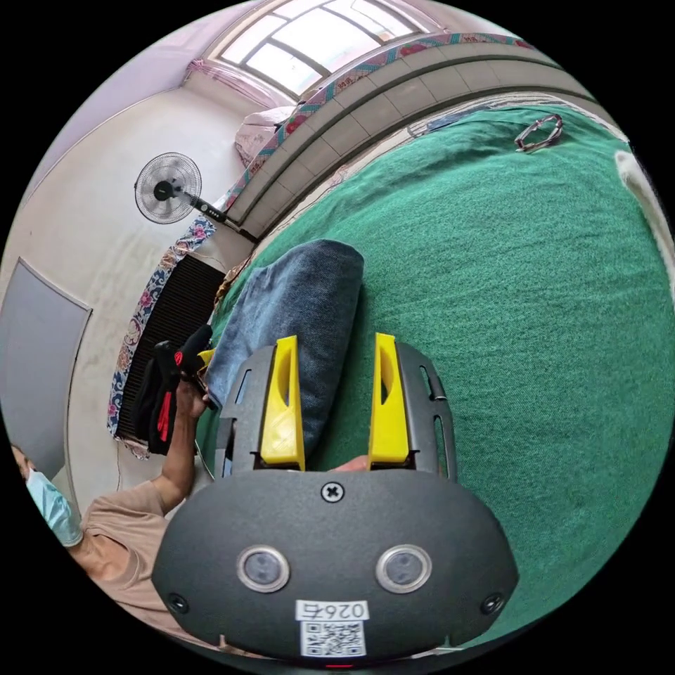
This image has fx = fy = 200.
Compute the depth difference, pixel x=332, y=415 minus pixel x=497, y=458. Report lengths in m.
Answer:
about 0.116 metres
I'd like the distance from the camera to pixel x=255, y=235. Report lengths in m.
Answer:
about 1.730 metres
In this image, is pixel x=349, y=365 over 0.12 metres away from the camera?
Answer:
yes
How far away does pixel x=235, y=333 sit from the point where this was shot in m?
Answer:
about 0.414 metres
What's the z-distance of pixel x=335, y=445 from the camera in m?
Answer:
about 0.192 metres
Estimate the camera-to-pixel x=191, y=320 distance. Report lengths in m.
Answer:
about 1.261 metres
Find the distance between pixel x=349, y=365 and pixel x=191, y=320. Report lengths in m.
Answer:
about 1.556 metres
